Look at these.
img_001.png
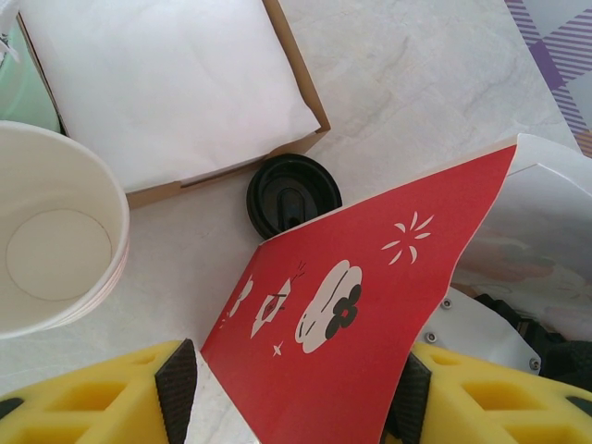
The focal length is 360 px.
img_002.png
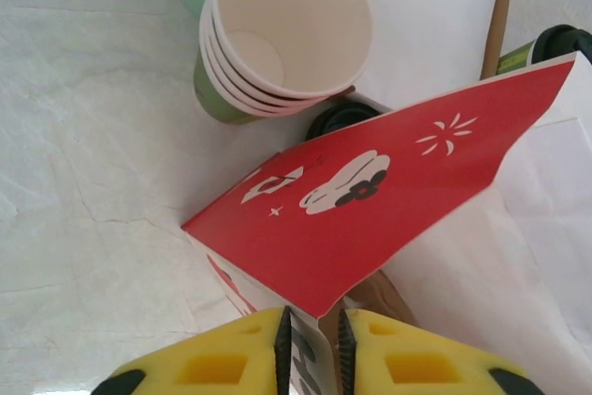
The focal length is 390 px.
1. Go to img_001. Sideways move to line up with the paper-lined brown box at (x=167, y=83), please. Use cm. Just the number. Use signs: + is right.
-10.3
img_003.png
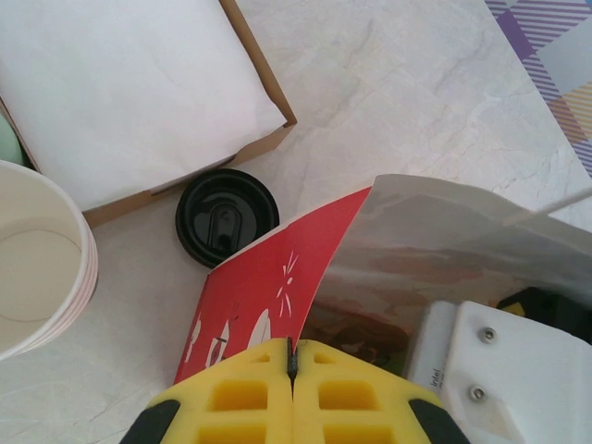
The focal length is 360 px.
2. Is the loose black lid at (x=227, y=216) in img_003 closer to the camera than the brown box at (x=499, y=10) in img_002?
Yes.
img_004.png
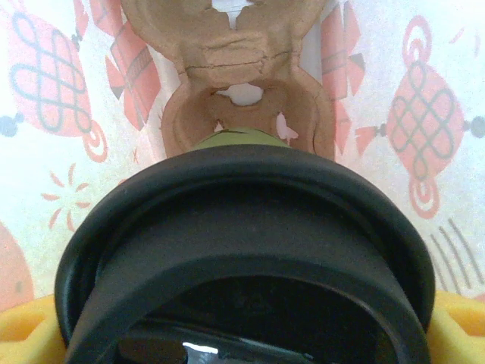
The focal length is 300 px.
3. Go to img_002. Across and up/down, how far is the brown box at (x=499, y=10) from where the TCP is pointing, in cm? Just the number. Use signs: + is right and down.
[+19.7, -5.4]
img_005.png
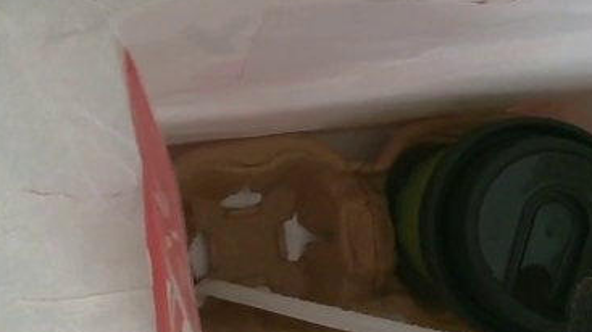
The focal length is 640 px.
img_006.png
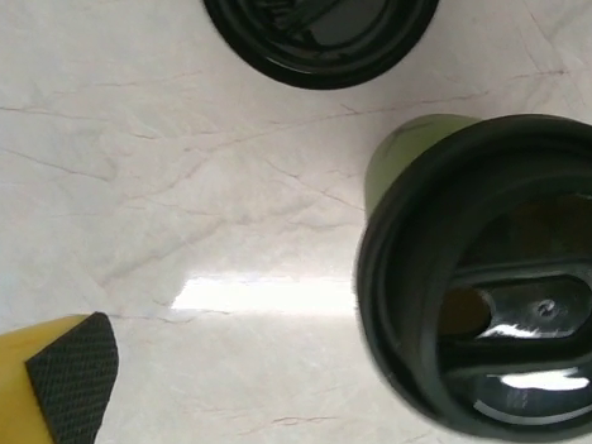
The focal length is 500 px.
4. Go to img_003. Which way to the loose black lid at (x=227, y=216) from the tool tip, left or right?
left
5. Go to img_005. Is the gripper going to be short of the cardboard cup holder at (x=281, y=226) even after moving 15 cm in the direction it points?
Yes.
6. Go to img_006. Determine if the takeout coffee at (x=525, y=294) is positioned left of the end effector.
No.
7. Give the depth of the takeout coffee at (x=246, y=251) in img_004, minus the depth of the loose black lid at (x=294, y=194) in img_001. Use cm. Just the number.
-30.2
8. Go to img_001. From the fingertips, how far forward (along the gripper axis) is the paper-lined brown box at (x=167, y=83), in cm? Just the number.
25.3
